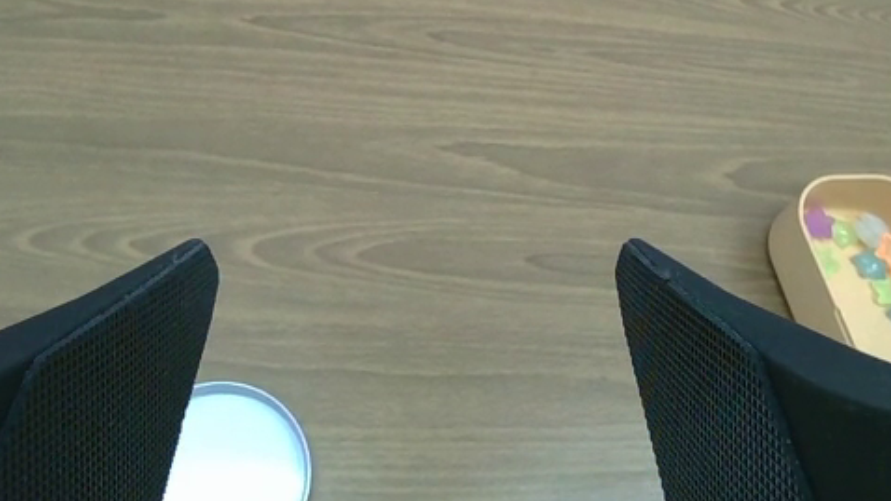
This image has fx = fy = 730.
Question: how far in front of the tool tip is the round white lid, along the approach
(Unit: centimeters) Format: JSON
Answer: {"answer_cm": 1.5}

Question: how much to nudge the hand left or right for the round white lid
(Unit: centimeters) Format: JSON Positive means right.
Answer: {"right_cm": -8.6}

